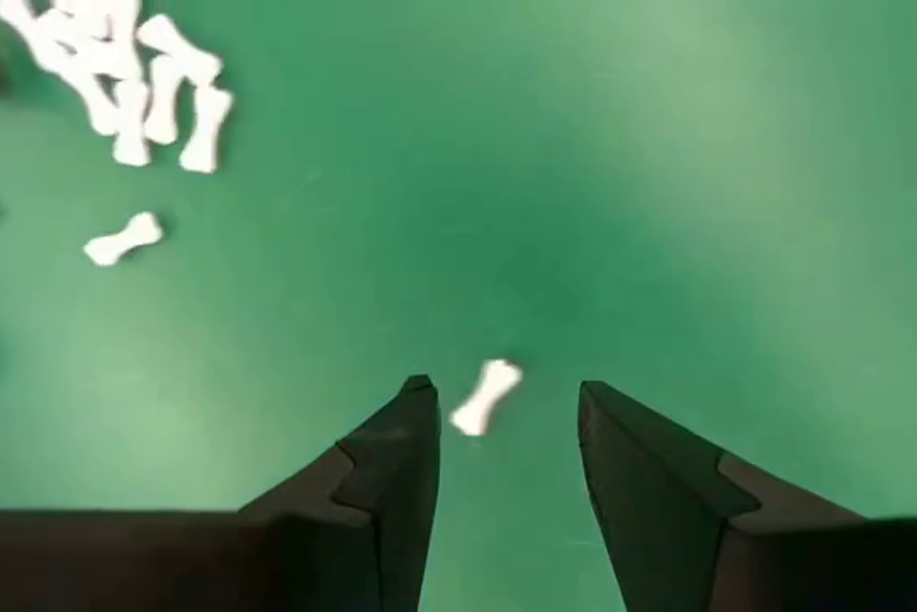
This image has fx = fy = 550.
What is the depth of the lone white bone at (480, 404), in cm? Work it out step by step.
True span ≈ 3.0 cm
Edge pixels: (462, 432), (510, 361)
Apparent span = √((510 − 462)² + (432 − 361)²) = 86 px
Depth = focal length × true span / apparent span = 550 × 3.0 / 86 = 19.2 cm
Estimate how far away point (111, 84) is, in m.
0.179
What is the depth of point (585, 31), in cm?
16.2
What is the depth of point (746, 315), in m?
0.163
